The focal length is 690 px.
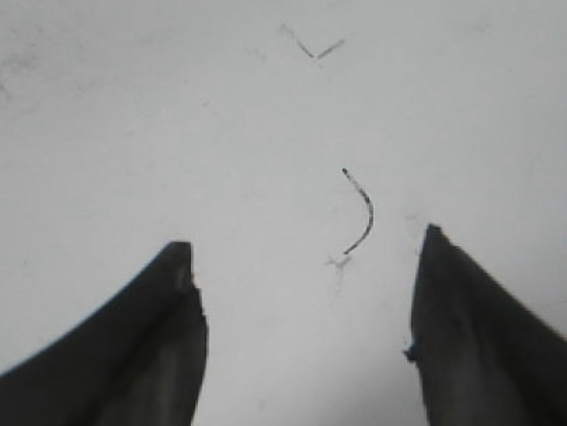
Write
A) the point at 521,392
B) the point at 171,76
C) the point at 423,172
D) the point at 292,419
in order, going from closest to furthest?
the point at 521,392, the point at 292,419, the point at 423,172, the point at 171,76

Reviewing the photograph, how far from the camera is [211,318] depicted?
1.058 feet

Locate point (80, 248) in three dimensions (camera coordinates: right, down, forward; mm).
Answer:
(-96, 16, 337)

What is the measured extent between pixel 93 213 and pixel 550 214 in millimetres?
218

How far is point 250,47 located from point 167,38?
0.146 ft

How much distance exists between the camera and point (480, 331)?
92 millimetres

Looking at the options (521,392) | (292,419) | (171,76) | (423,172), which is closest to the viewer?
(521,392)

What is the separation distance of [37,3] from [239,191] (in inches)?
6.15

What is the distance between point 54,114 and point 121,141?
39 mm

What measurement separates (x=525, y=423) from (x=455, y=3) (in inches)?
12.19

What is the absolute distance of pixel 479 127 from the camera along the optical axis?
0.334m

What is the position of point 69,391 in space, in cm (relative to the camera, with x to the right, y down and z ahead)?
(-2.2, 1.8, 7.6)

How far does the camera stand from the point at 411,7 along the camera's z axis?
35.3 centimetres

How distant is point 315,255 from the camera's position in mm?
326

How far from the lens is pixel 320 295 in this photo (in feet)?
1.056

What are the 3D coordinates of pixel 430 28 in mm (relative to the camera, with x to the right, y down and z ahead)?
(77, -96, 349)

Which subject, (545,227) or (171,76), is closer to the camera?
(545,227)

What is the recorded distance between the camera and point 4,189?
1.141 feet

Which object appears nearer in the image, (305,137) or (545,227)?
(545,227)

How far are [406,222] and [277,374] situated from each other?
0.090 meters

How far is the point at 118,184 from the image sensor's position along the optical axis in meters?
0.343

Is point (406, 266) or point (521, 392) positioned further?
point (406, 266)

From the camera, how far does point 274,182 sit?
1.105 ft
